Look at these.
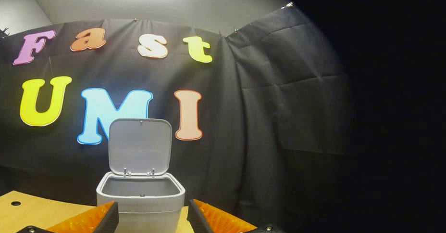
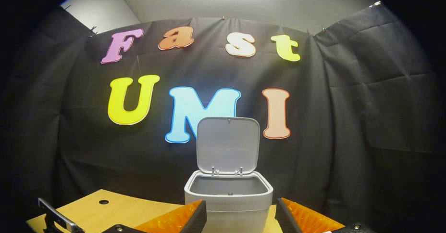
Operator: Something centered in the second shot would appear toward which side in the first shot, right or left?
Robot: Left
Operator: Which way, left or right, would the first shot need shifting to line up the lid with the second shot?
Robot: Right
